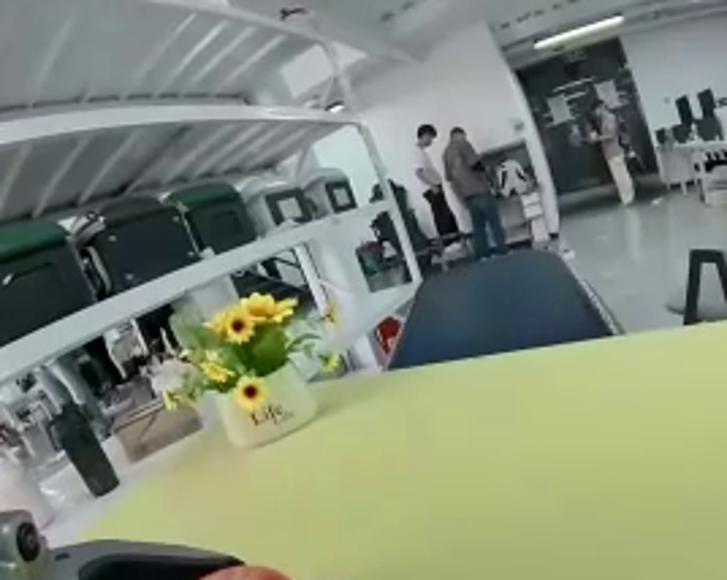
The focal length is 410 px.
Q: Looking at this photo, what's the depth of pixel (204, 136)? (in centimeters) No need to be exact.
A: about 133 centimeters
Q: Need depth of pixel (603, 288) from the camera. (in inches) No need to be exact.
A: about 121 inches
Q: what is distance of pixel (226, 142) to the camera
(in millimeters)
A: about 1504 millimeters
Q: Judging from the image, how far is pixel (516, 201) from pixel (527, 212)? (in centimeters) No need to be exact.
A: about 20 centimeters
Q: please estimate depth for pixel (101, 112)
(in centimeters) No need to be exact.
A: about 85 centimeters
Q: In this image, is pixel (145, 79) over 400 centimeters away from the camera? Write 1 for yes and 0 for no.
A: 0
